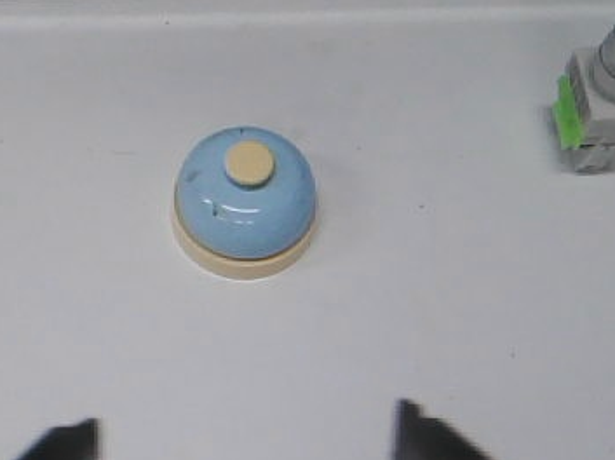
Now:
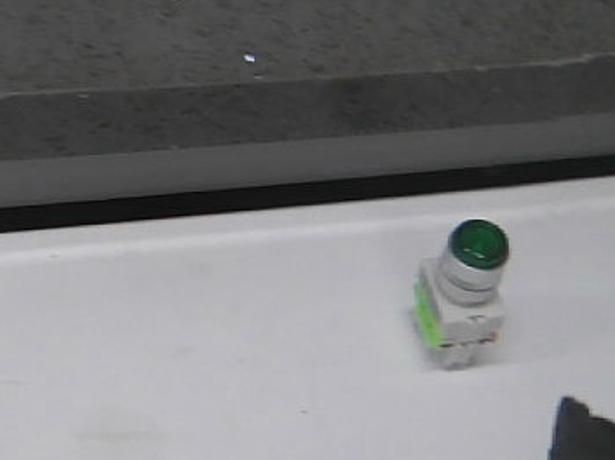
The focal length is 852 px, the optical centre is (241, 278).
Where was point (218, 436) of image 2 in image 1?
[334, 223]
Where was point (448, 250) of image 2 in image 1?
[614, 36]
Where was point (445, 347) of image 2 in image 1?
[583, 148]
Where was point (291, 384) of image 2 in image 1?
[413, 177]
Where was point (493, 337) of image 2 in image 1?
out of view
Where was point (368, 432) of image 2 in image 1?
[490, 232]
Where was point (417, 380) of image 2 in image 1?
[546, 183]
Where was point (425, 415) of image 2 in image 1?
[552, 219]
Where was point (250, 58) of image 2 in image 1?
out of view
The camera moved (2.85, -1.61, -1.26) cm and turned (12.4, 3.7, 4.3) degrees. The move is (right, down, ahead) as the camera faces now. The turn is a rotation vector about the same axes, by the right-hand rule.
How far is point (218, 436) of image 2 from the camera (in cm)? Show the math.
In image 1: (334, 223)
Lens distortion: small
Without the rotation = (334, 223) rotated by (-12.4, -3.7, -4.3) degrees = (282, 403)
Shift in x = 282 - 218 = 64 px
Pixels from centre = 282 - 241 = 41 px
Depth = (focal length · move right - pixels from centre · move ahead) / shift = (852 · 2.85 - 41 · (-1.26)) / 64 = (2428.2 - (-51.66)) / 64 = 2479.86 / 64 = 38.7 cm
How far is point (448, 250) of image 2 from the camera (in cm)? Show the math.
In image 1: (614, 36)
Lens distortion: small
Without the rotation = (614, 36) rotated by (-12.4, -3.7, -4.3) degrees = (526, 207)
Shift in x = 526 - 448 = 78 px
Pixels from centre = 526 - 241 = 285 px
Depth = (focal length · move right - pixels from centre · move ahead) / shift = (852 · 2.85 - 285 · (-1.26)) / 78 = (2428.2 - (-359.1)) / 78 = 2787.3 / 78 = 35.7 cm
